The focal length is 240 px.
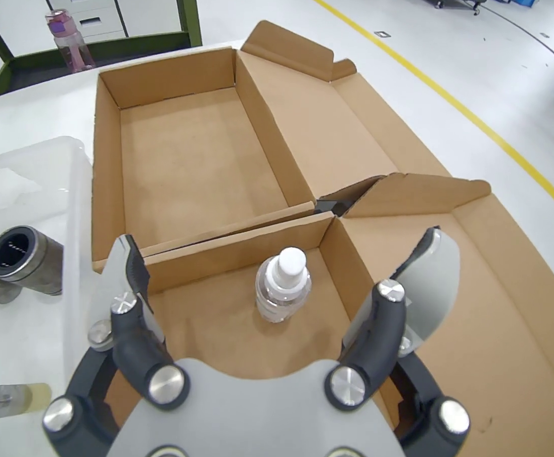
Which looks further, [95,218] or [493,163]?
[493,163]

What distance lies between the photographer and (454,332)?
0.21 metres

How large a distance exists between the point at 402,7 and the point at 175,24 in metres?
2.30

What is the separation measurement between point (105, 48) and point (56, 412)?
1.11 meters

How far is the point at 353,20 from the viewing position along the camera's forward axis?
2.00m

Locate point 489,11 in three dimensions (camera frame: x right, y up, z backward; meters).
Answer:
(2.542, 2.573, -2.540)

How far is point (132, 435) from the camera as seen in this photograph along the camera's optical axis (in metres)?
0.05

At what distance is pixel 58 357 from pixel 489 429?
1.252ft

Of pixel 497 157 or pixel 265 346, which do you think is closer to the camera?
pixel 265 346

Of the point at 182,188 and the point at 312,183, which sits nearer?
the point at 312,183

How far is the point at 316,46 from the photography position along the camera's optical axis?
0.41m

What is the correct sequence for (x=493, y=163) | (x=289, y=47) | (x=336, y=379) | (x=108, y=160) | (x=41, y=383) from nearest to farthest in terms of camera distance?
(x=336, y=379) → (x=41, y=383) → (x=108, y=160) → (x=289, y=47) → (x=493, y=163)

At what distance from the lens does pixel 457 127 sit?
140.2cm

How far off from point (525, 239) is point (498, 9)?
4355 mm

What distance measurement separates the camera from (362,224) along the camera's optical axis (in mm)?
236

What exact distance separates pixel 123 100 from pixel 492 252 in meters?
0.58

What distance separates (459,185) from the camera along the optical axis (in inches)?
11.03

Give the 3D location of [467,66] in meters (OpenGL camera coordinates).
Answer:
(1.494, 1.262, -1.778)

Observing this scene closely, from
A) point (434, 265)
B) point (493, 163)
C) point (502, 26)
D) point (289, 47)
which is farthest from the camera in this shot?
point (502, 26)

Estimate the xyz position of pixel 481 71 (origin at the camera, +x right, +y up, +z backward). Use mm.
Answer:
(1609, 1233, -1773)

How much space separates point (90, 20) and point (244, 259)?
1.98 meters

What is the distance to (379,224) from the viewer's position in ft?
0.81

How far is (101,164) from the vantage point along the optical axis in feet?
0.87
